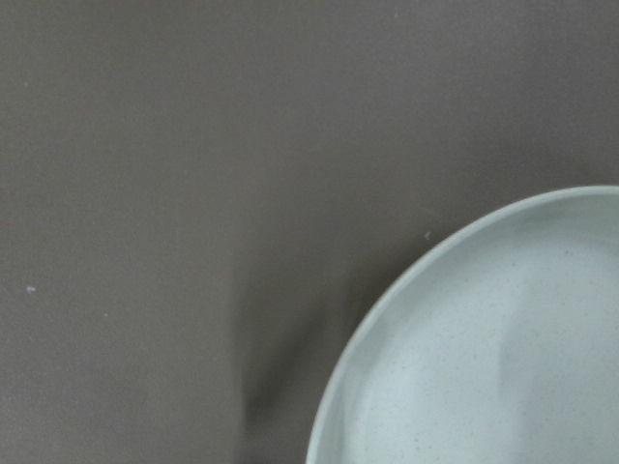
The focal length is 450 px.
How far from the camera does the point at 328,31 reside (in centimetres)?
15.2

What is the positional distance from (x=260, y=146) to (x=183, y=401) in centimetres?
9.4

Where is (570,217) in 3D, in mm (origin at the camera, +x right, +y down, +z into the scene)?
(98, -7, 170)

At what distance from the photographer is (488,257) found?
167mm

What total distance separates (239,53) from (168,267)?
0.245 feet

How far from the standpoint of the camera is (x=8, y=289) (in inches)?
5.66

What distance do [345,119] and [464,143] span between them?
0.047 meters

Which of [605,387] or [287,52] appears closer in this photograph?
[287,52]

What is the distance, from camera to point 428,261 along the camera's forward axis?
162 millimetres

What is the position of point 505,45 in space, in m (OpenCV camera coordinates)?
(0.072, -0.069, 0.165)

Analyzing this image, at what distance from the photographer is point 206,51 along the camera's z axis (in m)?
0.145

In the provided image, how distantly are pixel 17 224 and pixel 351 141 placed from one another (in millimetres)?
112

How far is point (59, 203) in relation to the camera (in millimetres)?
143

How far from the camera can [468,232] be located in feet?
0.539

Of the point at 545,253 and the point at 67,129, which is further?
the point at 545,253

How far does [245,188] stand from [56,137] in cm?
6.0

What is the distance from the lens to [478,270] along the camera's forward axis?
0.167m

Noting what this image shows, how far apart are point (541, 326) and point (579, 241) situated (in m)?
0.036

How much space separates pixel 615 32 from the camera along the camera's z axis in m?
0.173

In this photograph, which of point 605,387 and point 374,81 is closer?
point 374,81

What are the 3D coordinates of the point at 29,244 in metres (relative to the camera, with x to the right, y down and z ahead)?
(-0.089, 0.003, 0.143)
